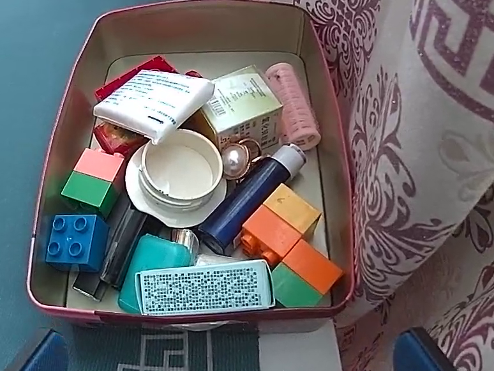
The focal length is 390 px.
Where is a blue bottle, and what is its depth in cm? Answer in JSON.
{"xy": [221, 228], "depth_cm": 23.5}
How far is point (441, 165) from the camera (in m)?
0.098
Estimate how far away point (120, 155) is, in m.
0.253
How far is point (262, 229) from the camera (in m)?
0.227
